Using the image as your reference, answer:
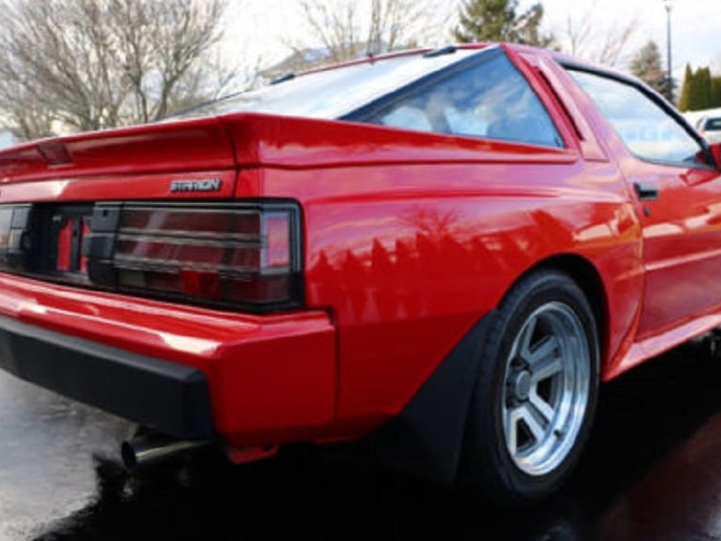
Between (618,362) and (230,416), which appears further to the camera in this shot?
(618,362)

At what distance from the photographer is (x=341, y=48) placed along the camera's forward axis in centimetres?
1752

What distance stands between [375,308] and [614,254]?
1215 millimetres

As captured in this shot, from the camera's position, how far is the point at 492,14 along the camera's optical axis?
33.7 metres

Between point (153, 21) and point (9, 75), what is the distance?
281 centimetres

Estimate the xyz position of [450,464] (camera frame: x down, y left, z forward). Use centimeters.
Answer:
(57, -26, 226)

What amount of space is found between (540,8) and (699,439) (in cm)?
3206

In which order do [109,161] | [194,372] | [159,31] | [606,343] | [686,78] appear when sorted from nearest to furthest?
1. [194,372]
2. [109,161]
3. [606,343]
4. [159,31]
5. [686,78]

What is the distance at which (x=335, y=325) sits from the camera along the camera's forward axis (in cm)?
197

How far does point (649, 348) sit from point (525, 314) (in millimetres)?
1058

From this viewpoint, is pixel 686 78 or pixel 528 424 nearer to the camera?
pixel 528 424

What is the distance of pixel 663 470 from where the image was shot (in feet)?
9.30

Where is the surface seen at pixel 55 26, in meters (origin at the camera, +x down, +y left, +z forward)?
(-4.29, 5.37, 13.82)

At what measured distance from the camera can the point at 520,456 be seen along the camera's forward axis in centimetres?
262

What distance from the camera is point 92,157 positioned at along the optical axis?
242 cm

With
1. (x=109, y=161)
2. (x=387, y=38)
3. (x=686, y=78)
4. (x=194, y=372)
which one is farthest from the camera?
(x=686, y=78)

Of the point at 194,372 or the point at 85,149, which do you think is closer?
the point at 194,372

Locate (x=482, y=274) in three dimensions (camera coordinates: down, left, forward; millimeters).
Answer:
(12, -358, 2272)

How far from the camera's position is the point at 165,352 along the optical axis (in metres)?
1.95

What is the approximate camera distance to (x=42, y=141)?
2557 mm

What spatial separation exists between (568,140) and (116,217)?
1625 mm

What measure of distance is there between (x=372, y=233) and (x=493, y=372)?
0.60 metres

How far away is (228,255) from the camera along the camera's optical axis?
1991mm
